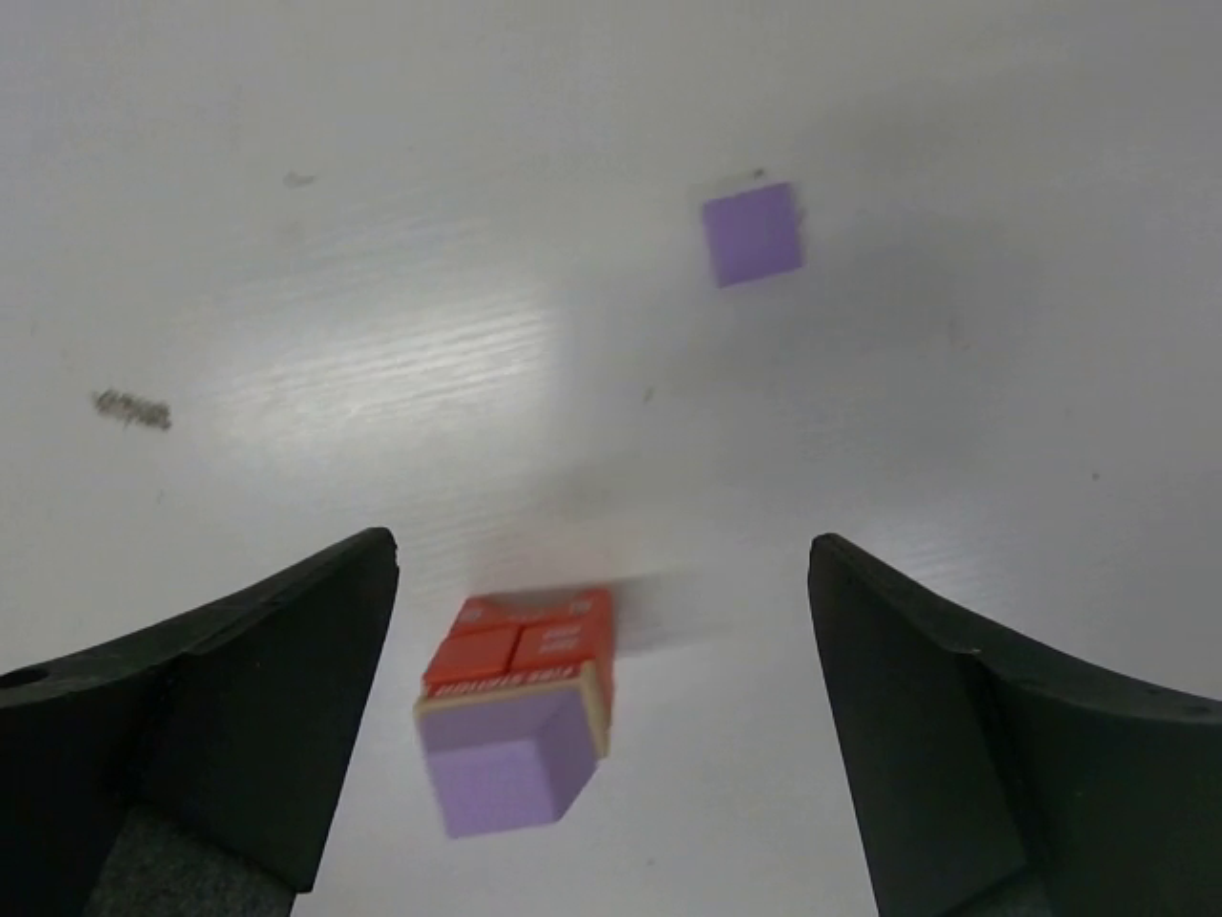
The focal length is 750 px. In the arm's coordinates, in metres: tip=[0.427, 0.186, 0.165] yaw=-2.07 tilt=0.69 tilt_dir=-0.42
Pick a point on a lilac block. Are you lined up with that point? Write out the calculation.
Lilac block: at (510, 763)
Where the gripper would land if lowered straight down: (640, 433)
Gap right in the picture ≈ -0.031 m
Gap up in the picture ≈ -0.079 m
Picture right, in the arm's axes = (cos(yaw), sin(yaw)) = (cos(-2.07), sin(-2.07)) = (-0.479, -0.878)
Picture up, in the arm's axes = (-sin(yaw), cos(yaw)) = (0.878, -0.479)
Move = gap right × picture right + gap up × picture up = -0.031 × (-0.479, -0.878) + (-0.079) × (0.878, -0.479) = (-0.055, 0.065) m
Target = tip + move = (0.427, 0.186) + (-0.055, 0.065) = (0.372, 0.251) m
Distance to move = √((-0.055)² + 0.065²) = 0.085 m
Lined up (within 0.02 m)? 0.085 ≥ 0.02, so no
